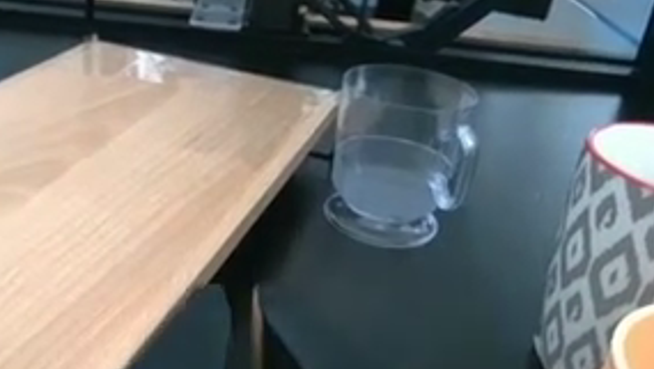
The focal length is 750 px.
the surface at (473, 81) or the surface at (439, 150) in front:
the surface at (439, 150)
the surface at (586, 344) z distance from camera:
0.329 m
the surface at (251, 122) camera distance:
0.450 m
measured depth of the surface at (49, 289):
0.265 m
